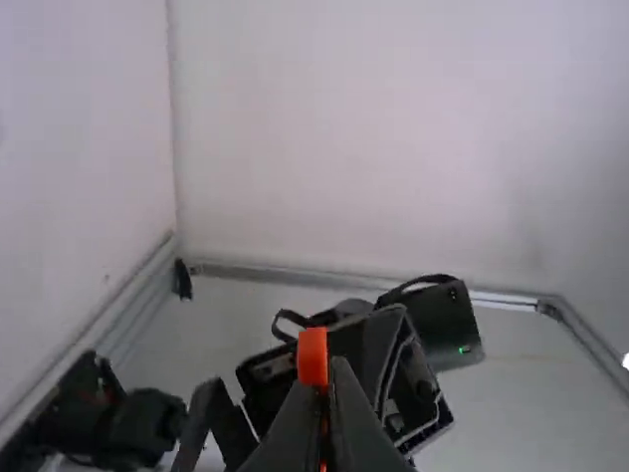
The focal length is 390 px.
Give an estimate of the distance between the surface at column 262, row 290 and the surface at column 59, row 274.
=> Measured in 3D, the distance from the surface at column 262, row 290 to the surface at column 59, row 274 is 47.8 centimeters.
Kindly provide the distance between the surface at column 312, row 304 and the surface at column 456, row 248.
=> The straight-line distance between the surface at column 312, row 304 and the surface at column 456, row 248 is 37.8 centimeters.
Depth ordering question: the surface at column 332, row 211 in front of the surface at column 203, row 340 relative to the camera? Answer yes or no.
=> No.
Can you tell if the surface at column 259, row 75 is closer to the camera than the surface at column 59, row 274? Answer yes or no.
=> No.
Checking: how far is the surface at column 262, row 290 from my camera right now?
=> The scene depth at the surface at column 262, row 290 is 95.1 centimeters.
Tell me the distance between the surface at column 332, row 211 and the surface at column 259, row 75.
=> The surface at column 332, row 211 and the surface at column 259, row 75 sit about 34.0 centimeters from each other.
The surface at column 312, row 304 is how far from the camera?
=> The surface at column 312, row 304 lies at roughly 92.0 centimeters from the camera.
Find the distance between the surface at column 456, row 248 and the camera.
=> Relative to the camera, the surface at column 456, row 248 sits at a depth of 94.4 centimeters.
